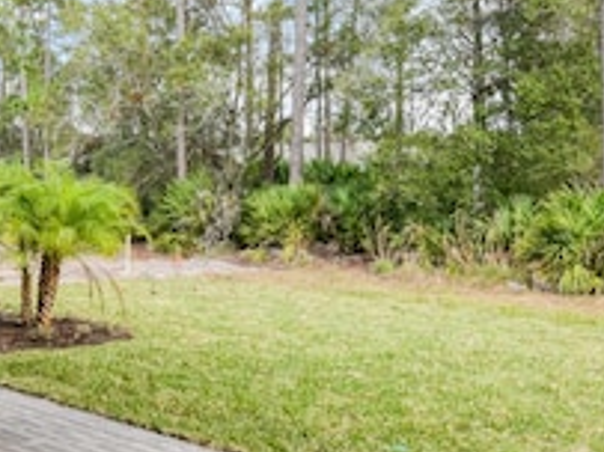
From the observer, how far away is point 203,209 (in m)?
13.4

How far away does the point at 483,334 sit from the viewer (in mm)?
7718

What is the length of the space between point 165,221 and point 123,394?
848cm

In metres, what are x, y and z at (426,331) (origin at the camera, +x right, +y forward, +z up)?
(0.93, 7.79, -0.83)

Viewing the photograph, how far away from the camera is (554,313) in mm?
8765

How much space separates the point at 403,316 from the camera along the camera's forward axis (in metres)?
8.50

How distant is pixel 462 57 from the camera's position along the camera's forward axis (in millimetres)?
13043

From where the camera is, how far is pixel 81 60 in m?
14.1

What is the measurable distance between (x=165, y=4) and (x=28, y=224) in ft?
27.6

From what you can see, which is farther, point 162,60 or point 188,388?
point 162,60

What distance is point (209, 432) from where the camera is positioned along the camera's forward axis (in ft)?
15.4

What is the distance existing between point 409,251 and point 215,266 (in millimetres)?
2372

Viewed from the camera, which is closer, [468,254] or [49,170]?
[49,170]

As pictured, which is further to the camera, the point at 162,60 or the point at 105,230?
the point at 162,60

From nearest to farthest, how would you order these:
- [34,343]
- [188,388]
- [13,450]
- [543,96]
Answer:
[13,450], [188,388], [34,343], [543,96]

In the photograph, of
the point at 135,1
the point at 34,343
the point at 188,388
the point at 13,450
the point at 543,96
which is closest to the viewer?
the point at 13,450

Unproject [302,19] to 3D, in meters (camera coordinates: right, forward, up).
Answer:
(-0.06, 14.38, 3.12)

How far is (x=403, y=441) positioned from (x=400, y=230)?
24.9ft

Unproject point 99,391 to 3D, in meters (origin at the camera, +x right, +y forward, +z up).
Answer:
(-1.20, 5.45, -0.98)

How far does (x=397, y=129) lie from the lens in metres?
13.2

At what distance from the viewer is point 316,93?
14805mm

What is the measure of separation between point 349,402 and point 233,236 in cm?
809

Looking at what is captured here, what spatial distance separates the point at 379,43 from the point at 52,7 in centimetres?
533
